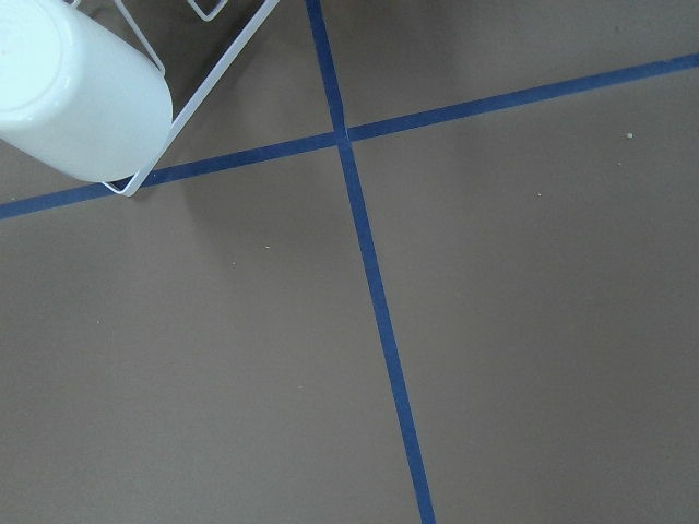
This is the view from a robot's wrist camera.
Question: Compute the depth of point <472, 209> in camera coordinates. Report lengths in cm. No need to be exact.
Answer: About 36 centimetres from the camera.

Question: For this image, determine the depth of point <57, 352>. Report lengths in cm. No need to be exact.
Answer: Somewhere near 35 centimetres.

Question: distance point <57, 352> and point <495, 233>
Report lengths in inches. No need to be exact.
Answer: That's roughly 12 inches.

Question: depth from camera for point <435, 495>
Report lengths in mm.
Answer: Roughly 360 millimetres.

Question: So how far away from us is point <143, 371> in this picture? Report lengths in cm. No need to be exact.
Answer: Approximately 35 centimetres.

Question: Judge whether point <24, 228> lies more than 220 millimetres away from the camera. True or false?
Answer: true

